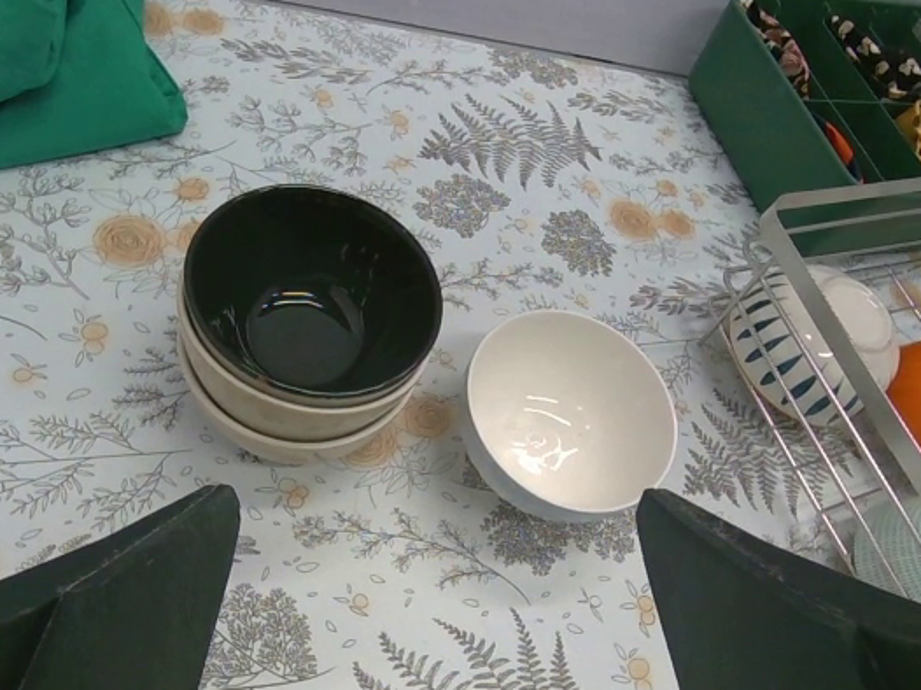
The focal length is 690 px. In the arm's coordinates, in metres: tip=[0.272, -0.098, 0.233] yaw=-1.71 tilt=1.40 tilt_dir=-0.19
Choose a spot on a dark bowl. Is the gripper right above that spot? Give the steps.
Dark bowl: pixel (312, 296)
Where the gripper would land: (312, 667)
Error right in the image ≈ -0.026 m
Error up in the image ≈ 0.163 m
Image right, in the arm's axes = (cos(yaw), sin(yaw)) = (cos(-1.71), sin(-1.71)) = (-0.139, -0.990)
Image up, in the arm's axes = (-sin(yaw), cos(yaw)) = (0.990, -0.139)
Move = error right × image right + error up × image up = -0.026 × (-0.139, -0.990) + 0.163 × (0.990, -0.139) = (0.165, 0.003) m
New position = tip + move = (0.272, -0.098) + (0.165, 0.003) = (0.437, -0.095) m
Distance to move = √(0.165² + 0.003²) = 0.165 m
Lined up (within 0.02 m)? 0.165 ≥ 0.02, so no
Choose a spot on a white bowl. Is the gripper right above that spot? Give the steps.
White bowl: pixel (571, 412)
Where the gripper would land: (312, 667)
Error right in the image ≈ 0.130 m
Error up in the image ≈ 0.142 m
Image right, in the arm's axes = (cos(yaw), sin(yaw)) = (cos(-1.71), sin(-1.71)) = (-0.139, -0.990)
Image up, in the arm's axes = (-sin(yaw), cos(yaw)) = (0.990, -0.139)
Move = error right × image right + error up × image up = 0.130 × (-0.139, -0.990) + 0.142 × (0.990, -0.139) = (0.123, -0.148) m
New position = tip + move = (0.272, -0.098) + (0.123, -0.148) = (0.395, -0.246) m
Distance to move = √(0.123² + (-0.148)²) = 0.192 m
Lined up (within 0.02 m)? 0.192 ≥ 0.02, so no
